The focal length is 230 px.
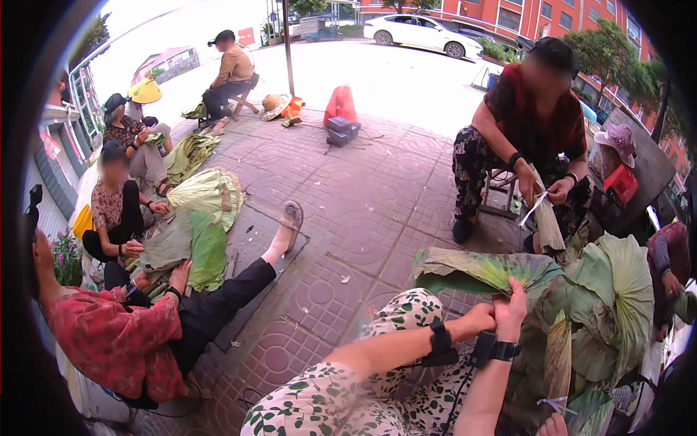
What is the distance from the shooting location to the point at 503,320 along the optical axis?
0.346 metres

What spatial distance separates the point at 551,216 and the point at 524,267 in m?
0.300

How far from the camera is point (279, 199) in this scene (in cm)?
114.0

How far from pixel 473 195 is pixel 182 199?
56.32 inches

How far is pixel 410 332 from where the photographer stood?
1.132 ft

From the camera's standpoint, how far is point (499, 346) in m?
0.317

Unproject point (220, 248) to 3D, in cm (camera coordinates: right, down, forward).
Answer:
(-53.8, 7.6, 70.6)

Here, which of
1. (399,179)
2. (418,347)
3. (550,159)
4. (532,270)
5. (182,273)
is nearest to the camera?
(418,347)

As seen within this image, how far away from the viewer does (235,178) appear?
3.971 feet

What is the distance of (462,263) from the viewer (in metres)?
0.474

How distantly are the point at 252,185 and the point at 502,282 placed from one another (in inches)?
52.16

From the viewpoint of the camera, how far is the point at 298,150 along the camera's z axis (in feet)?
4.791

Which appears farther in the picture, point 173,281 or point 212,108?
point 212,108

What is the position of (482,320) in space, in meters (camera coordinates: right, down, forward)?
(0.217, 0.170, 0.348)

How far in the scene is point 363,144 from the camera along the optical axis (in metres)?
1.517

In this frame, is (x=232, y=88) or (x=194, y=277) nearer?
(x=194, y=277)

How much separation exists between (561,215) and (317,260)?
116.4 cm

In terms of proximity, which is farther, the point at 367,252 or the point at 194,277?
the point at 367,252

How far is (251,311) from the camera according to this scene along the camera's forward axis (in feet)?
2.538

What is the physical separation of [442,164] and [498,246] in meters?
0.693

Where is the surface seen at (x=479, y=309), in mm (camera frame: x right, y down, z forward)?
(222, 156, 374)

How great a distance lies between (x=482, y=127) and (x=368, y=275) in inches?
28.84

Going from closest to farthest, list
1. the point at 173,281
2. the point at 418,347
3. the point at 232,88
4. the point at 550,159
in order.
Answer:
1. the point at 418,347
2. the point at 173,281
3. the point at 550,159
4. the point at 232,88
